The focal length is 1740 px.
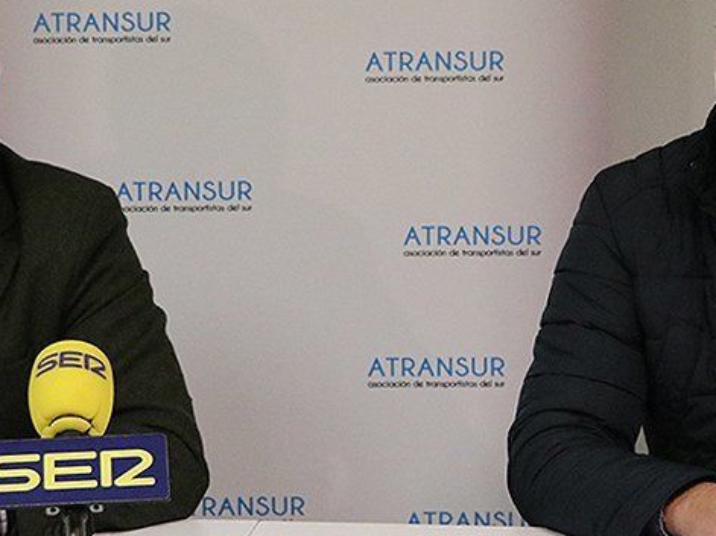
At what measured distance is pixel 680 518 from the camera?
2.32 m

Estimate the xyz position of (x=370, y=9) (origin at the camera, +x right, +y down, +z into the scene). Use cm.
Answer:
(3, -58, 389)

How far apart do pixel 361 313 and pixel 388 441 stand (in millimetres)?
297

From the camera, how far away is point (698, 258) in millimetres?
2812

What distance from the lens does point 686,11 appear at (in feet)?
14.2

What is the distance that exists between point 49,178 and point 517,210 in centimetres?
126

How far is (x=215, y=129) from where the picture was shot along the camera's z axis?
3.91 meters

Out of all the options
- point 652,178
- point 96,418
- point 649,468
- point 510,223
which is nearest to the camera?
point 96,418

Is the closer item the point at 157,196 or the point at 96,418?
the point at 96,418

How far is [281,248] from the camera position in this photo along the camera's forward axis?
12.9ft

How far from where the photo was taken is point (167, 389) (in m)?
2.77

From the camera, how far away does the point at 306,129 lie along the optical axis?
3910mm

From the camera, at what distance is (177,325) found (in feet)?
13.1

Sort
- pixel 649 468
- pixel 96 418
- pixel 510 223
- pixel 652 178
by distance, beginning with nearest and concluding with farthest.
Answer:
pixel 96 418 < pixel 649 468 < pixel 652 178 < pixel 510 223

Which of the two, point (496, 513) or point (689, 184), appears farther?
point (496, 513)

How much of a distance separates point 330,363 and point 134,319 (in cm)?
114

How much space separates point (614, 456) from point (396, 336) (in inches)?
56.3

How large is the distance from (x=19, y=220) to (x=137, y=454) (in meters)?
1.07

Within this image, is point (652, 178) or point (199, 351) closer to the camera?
point (652, 178)

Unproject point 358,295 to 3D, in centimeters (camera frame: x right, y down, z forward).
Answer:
(0, 6, 394)

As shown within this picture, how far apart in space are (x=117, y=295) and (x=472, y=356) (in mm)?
1233

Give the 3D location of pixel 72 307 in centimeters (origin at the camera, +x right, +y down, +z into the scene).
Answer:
(-47, 7, 289)

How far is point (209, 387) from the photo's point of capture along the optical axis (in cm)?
402
